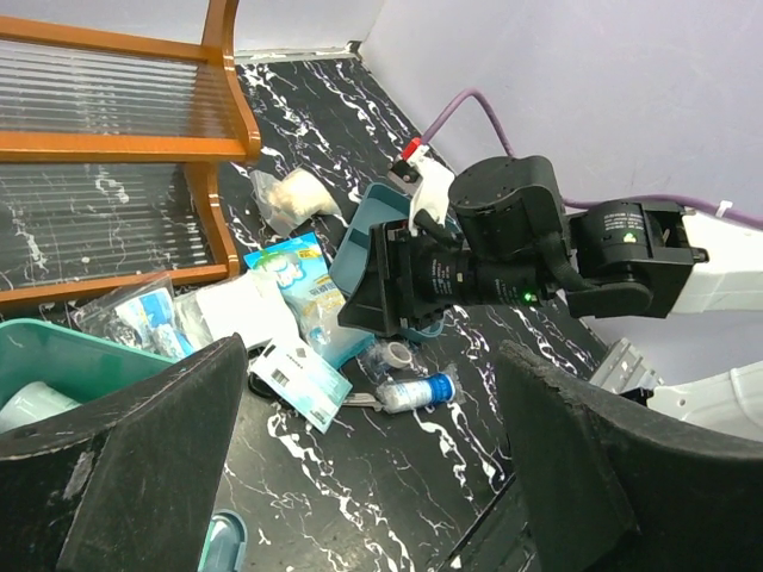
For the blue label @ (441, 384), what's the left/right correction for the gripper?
right 0.079 metres
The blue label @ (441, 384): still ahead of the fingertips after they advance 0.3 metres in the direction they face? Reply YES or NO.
NO
